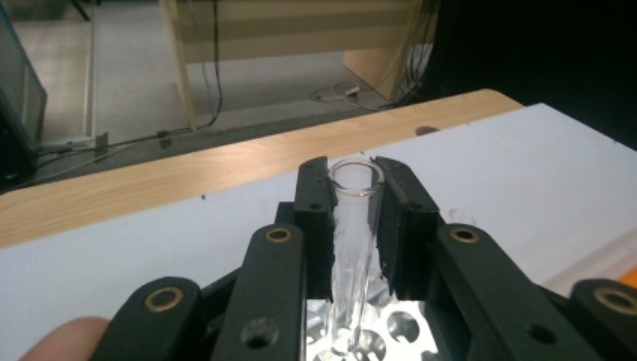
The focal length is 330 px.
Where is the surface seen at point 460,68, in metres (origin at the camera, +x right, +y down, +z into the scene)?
(0.610, -0.482, 1.394)

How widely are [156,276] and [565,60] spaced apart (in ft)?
4.308

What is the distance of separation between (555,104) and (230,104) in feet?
4.922

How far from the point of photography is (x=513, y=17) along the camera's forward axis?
1170 millimetres

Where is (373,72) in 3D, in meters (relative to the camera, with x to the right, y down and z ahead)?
(0.348, -0.681, 2.061)

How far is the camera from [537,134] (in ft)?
1.621

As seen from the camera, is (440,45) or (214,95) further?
(214,95)

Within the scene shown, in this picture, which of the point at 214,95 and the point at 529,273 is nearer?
the point at 529,273

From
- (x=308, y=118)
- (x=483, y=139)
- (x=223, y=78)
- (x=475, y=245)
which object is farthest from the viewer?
(x=223, y=78)

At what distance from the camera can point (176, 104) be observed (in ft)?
5.963

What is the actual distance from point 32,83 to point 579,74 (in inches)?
86.75

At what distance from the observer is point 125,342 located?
5.0 cm

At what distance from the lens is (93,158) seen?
4.660 ft

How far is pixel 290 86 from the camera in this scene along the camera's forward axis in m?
2.057

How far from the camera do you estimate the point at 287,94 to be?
197.5 centimetres

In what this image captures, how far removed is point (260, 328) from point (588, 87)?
1325mm

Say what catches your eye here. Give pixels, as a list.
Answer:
- clear test tube [353, 226]

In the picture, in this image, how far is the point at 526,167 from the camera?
0.428 meters
